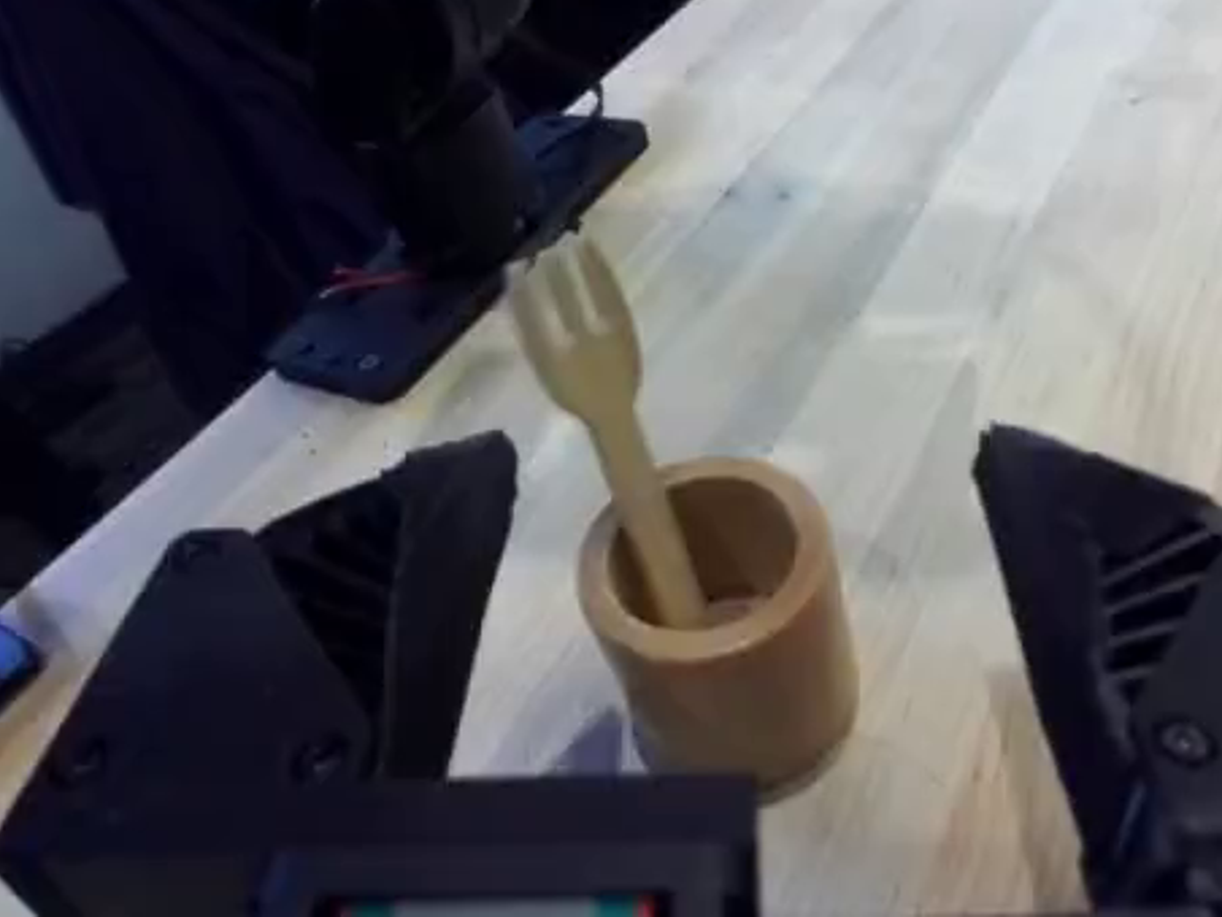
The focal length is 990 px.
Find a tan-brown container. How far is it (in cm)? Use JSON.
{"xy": [739, 685], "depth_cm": 20.7}
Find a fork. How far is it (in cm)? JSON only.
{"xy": [588, 361], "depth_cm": 20.4}
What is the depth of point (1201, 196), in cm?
37.8
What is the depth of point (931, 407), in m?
0.32
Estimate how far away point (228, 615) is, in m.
0.15
